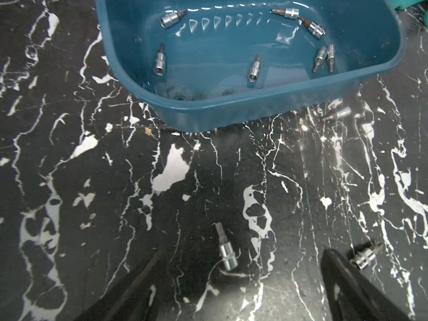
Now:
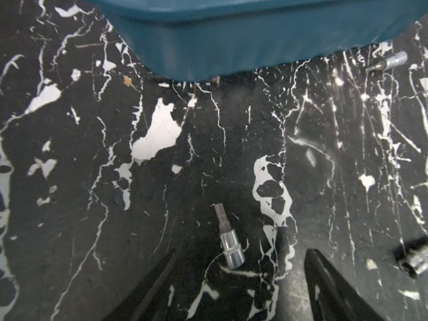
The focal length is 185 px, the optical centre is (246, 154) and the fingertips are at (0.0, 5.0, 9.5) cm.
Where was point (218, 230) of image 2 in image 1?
[217, 243]
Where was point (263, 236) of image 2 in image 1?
[251, 246]
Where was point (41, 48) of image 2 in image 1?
[82, 107]
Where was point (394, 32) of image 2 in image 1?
[339, 95]
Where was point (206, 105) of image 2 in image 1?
[207, 148]
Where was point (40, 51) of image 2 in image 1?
[82, 110]
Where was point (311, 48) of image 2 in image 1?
[282, 109]
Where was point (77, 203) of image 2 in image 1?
[111, 226]
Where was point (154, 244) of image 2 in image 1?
[170, 256]
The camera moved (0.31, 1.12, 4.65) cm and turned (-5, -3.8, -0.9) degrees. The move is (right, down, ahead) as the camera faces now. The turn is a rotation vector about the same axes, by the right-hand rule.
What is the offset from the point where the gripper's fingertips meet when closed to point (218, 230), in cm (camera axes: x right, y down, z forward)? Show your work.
In image 1: (217, 243)
Lens distortion: small, but non-square pixels can throw off triangulation
Depth by eye ≈ 11.4 cm
Right of the camera ≈ -1.7 cm
Down from the camera ≈ 4.4 cm
Offset = (right, down, depth) - fingertips = (-1.7, 4.4, 11.4) - (0.0, 5.0, 9.5) = (-1.7, -0.6, 1.9) cm
Between the fingers? no
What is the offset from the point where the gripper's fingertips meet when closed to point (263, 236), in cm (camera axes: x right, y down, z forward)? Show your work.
In image 1: (251, 246)
Lens distortion: small
Corrected for the turn = (251, 246) rotated by (5, 3.8, 0.9) degrees = (262, 227)
Parallax in y = 227 - 236 = -9 px, too small to triangulate
Depth by eye ≈ 11.7 cm
Right of the camera ≈ 1.1 cm
Down from the camera ≈ 4.8 cm
Offset = (right, down, depth) - fingertips = (1.1, 4.8, 11.7) - (0.0, 5.0, 9.5) = (1.1, -0.2, 2.2) cm
Between the fingers? no
